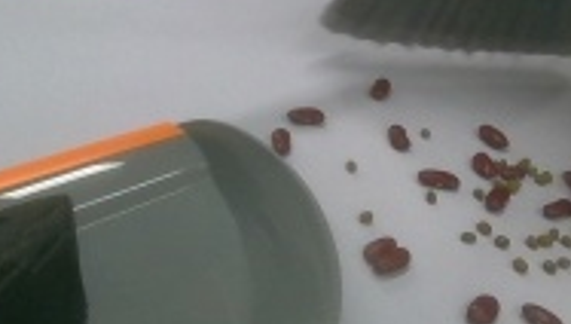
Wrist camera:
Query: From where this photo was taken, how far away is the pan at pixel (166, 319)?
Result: 0.198 meters.
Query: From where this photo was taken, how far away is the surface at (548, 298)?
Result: 0.227 meters.
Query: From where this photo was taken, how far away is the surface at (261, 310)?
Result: 0.206 meters.
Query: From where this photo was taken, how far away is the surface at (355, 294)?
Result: 0.218 meters.
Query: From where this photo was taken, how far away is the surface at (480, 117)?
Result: 0.317 meters.
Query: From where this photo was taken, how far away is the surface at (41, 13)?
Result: 0.340 meters.
